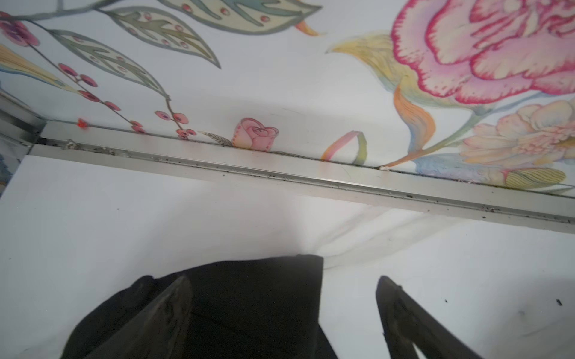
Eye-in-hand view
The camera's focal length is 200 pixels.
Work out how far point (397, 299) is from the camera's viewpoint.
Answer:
7.8 cm, roughly.
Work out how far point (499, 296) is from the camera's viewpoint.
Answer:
18.6 cm, roughly.
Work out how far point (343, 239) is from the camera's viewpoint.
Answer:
19.7 cm, roughly.
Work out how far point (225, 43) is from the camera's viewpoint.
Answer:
12.8 cm, roughly.
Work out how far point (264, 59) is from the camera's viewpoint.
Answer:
13.5 cm, roughly.
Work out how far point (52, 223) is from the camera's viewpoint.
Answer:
19.1 cm, roughly.
